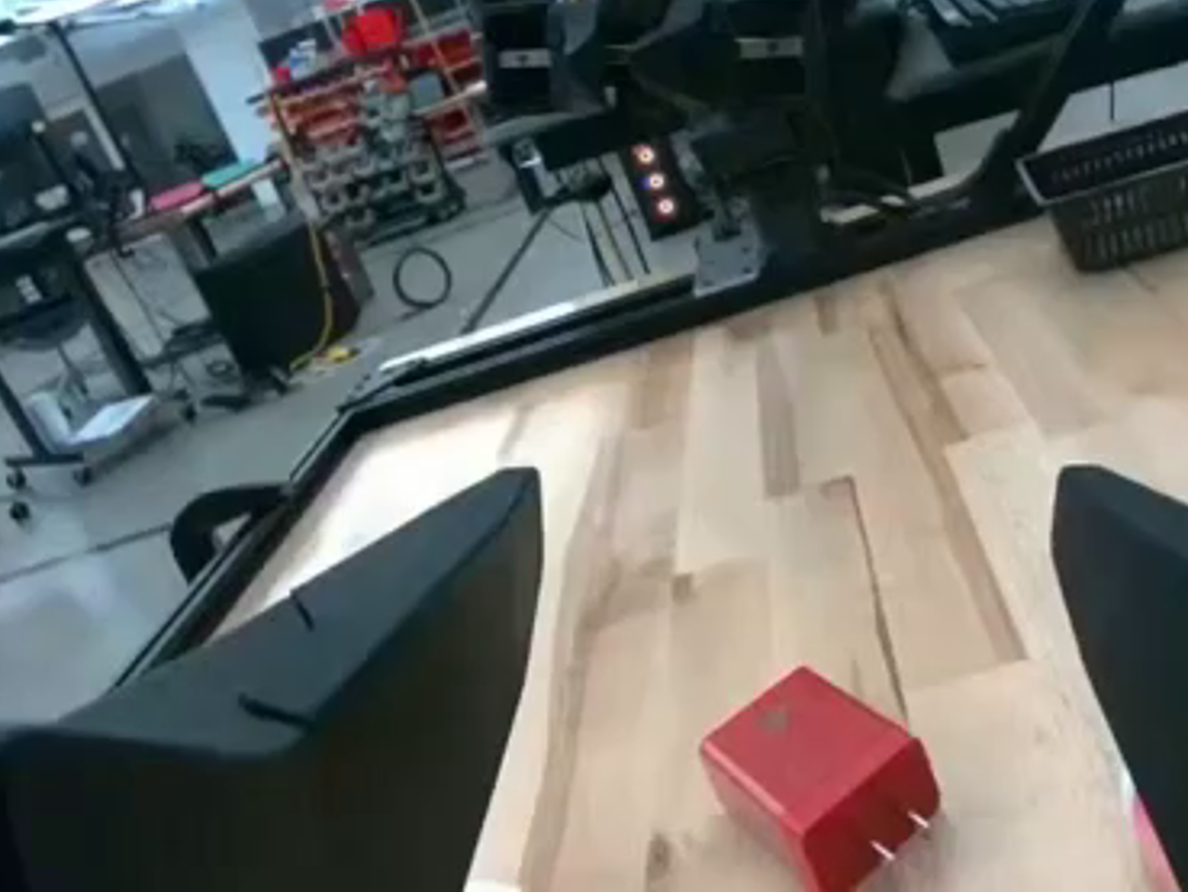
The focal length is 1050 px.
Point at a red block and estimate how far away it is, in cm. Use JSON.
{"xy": [819, 771], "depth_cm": 28.7}
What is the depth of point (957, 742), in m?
0.32
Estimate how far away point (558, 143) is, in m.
1.15
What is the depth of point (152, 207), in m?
4.69
